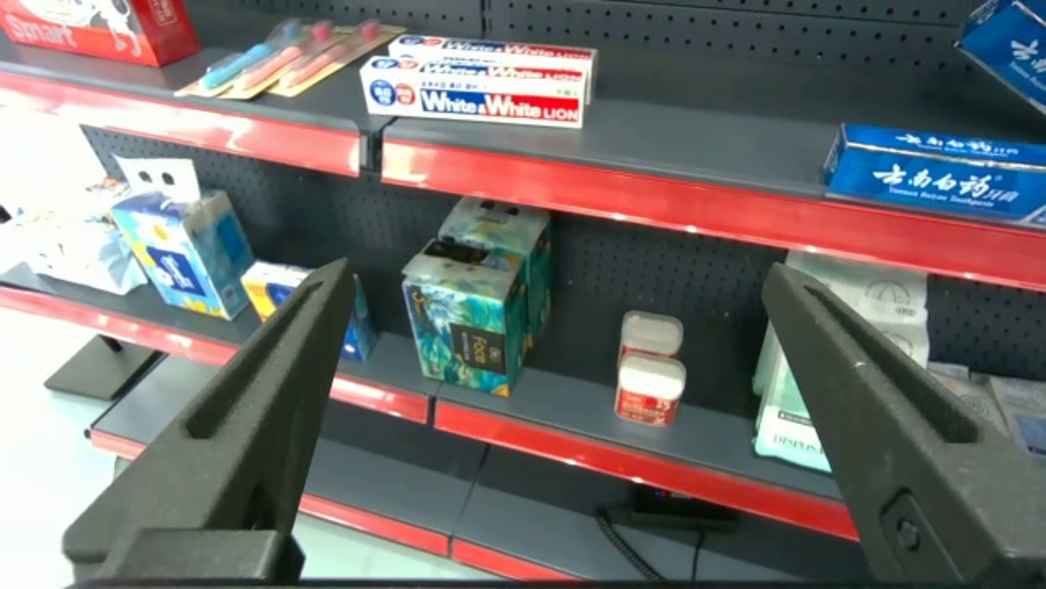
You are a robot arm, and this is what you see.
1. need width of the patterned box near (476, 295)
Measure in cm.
~14.4 centimetres
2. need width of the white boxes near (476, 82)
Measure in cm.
~4.7 centimetres
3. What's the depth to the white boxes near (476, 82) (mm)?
~477 millimetres
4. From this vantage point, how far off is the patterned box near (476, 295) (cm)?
~62.0 centimetres
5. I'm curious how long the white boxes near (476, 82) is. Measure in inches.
~8.0 inches
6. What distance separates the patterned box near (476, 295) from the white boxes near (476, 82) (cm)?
~23.6 centimetres
